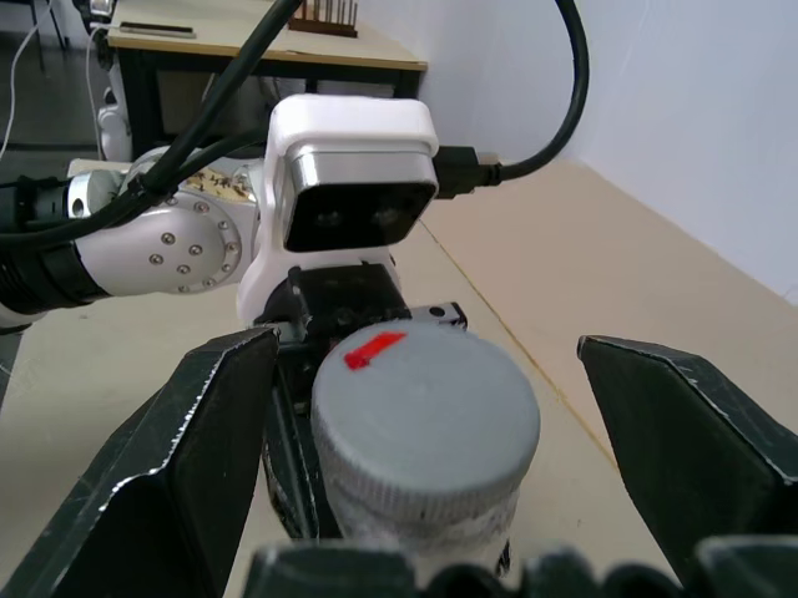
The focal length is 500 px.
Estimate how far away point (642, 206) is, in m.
0.767
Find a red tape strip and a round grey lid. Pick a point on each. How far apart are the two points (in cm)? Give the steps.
Red tape strip: pixel (358, 358), depth ≈ 10.5 cm
Round grey lid: pixel (428, 429), depth ≈ 9.1 cm
Difference across the image ≈ 1.8 cm
Depth difference = 10.5 − 9.1 = 1.4 cm
Straight-line distance = √(difference across the image² + depth difference²) = √(1.8² + 1.4²) = 2.3 cm
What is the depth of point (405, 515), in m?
0.084
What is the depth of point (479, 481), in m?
0.085
